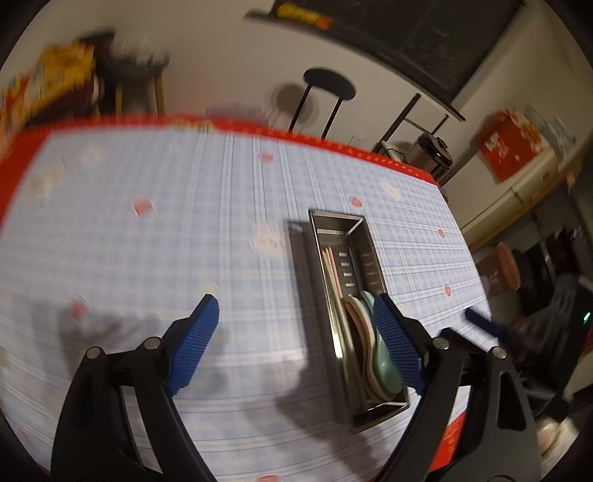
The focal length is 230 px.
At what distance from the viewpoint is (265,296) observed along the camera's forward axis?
0.861 ft

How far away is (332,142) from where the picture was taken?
495 mm

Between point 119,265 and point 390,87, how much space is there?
4.662 ft

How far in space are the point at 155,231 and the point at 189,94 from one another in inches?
39.95

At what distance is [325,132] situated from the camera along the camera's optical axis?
1008 millimetres

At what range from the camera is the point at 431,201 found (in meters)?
0.55

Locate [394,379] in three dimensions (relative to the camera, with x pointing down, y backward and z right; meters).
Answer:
(0.168, -0.214, 0.115)

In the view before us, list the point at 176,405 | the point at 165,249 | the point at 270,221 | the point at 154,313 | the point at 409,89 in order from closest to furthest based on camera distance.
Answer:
the point at 176,405 → the point at 154,313 → the point at 165,249 → the point at 270,221 → the point at 409,89

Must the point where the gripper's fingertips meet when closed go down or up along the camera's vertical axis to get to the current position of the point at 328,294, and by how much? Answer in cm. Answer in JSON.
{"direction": "down", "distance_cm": 2.9}

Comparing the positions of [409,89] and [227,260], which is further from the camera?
[409,89]

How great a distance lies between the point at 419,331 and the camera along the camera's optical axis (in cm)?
8.2

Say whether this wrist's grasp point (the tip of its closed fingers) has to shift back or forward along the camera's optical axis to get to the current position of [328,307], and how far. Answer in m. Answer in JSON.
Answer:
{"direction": "forward", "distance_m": 0.108}

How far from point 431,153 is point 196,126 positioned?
4.051 ft

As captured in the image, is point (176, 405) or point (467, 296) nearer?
point (176, 405)

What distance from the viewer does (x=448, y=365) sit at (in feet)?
0.19

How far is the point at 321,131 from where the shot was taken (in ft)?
4.06

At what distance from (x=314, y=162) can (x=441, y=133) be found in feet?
5.00

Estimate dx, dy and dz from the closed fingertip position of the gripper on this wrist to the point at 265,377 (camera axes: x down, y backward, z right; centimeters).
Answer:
(11.7, -8.1, -3.3)

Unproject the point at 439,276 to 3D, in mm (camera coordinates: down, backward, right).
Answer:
(80, -403, 297)

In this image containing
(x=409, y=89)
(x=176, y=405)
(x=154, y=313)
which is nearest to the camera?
(x=176, y=405)

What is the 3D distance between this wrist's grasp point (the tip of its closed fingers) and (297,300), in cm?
15.0

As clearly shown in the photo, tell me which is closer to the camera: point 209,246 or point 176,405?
point 176,405

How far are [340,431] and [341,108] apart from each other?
1372 mm

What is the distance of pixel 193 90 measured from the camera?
0.87 meters

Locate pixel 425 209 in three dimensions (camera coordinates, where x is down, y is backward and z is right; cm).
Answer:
(-7.2, -51.1, 32.7)

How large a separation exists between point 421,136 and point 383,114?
279 mm

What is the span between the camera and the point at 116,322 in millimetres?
177
